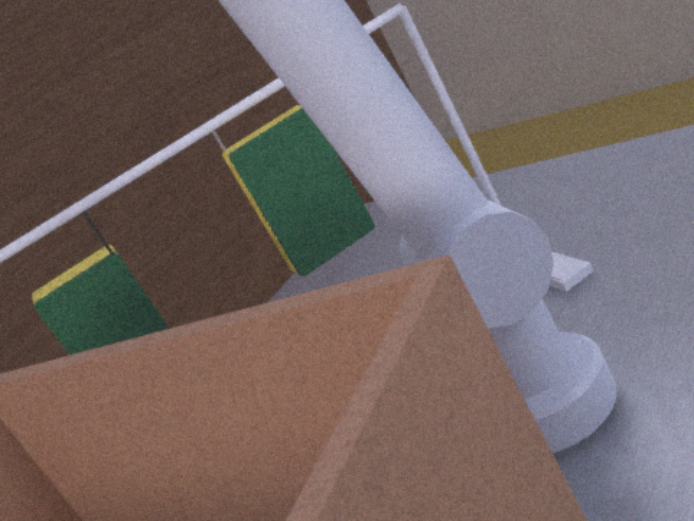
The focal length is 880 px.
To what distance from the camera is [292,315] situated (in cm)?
36.6

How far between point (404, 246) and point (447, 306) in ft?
0.786

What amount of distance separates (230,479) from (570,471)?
21.4 cm

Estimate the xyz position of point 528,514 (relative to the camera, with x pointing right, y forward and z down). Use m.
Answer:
(0.070, 0.338, 0.097)

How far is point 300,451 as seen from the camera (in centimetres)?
41.1

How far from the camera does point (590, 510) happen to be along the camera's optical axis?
498 mm

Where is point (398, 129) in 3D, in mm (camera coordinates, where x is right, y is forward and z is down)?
(28, 482, -72)

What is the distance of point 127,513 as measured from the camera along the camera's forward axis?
0.495 m

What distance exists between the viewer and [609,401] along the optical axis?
554 millimetres

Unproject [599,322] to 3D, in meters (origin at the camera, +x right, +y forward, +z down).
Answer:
(0.187, 0.651, 0.046)

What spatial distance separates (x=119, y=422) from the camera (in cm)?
45.0

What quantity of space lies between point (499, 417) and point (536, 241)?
0.194 meters

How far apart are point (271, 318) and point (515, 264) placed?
19.2cm

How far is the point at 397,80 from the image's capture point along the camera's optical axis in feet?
1.599

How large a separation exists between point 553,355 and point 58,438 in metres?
0.295

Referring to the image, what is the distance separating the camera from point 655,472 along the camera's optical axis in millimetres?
498

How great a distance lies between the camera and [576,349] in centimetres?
57.3
